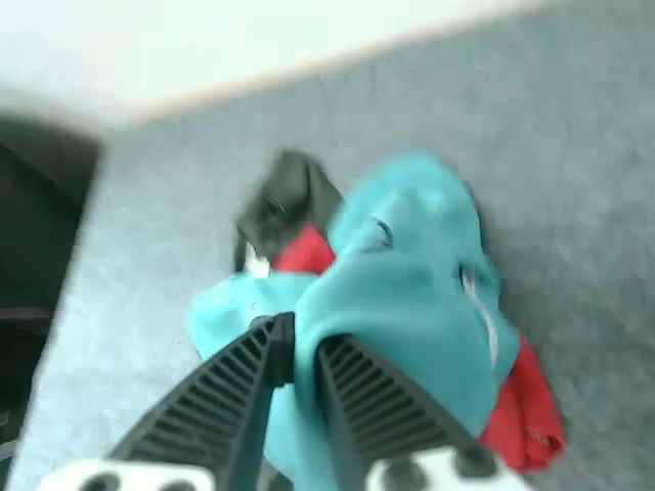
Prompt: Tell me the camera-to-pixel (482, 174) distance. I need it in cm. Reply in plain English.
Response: It's 36.7cm away.

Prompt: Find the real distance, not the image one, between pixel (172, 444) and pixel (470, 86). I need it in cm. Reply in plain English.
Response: Approximately 39.8cm.

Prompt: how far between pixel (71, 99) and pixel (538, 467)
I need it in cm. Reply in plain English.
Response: Straight line: 61.2cm.

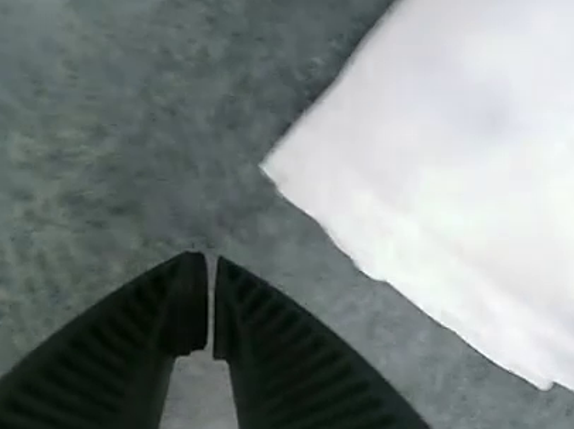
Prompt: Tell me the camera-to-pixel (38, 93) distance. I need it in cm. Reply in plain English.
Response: It's 23.2cm away.

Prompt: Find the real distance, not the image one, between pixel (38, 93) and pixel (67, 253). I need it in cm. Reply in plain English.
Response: Approximately 6.4cm.

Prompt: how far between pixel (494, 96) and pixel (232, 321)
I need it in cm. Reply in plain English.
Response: Straight line: 18.3cm.

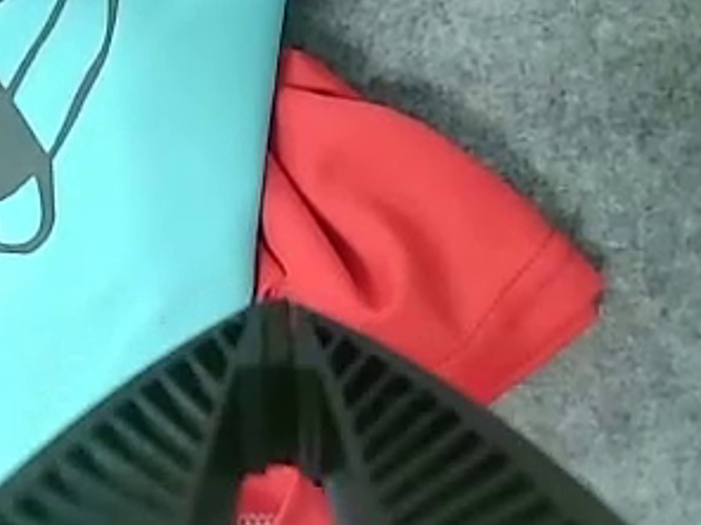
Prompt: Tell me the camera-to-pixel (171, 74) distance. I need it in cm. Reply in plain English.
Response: It's 26.4cm away.

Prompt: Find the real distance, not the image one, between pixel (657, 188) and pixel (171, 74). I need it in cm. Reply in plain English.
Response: Approximately 13.0cm.

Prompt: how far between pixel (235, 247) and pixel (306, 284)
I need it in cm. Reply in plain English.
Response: Straight line: 1.9cm.

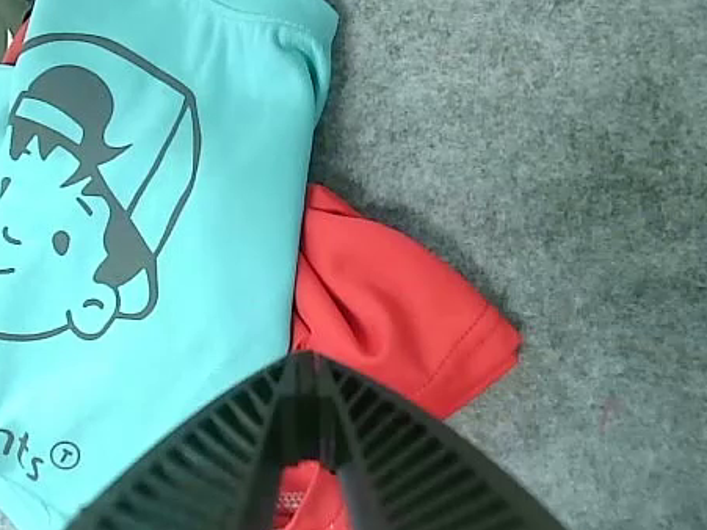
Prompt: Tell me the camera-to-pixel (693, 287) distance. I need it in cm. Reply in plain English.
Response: It's 27.3cm away.

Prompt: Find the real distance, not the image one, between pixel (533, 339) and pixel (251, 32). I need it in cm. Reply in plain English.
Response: Approximately 17.1cm.

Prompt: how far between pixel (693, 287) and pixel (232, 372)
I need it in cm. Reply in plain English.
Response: Straight line: 17.8cm.

